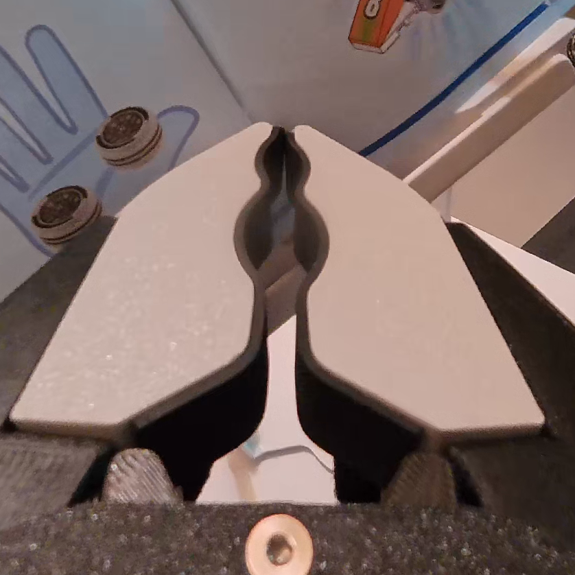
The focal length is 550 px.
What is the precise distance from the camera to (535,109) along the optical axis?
0.150m

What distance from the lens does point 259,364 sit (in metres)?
0.078

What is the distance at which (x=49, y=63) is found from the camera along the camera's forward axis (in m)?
0.113

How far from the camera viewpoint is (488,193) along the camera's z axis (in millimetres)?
344

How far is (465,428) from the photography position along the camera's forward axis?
2.70 inches

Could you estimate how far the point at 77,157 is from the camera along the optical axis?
4.81 inches

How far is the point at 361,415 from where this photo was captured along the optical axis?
71 mm
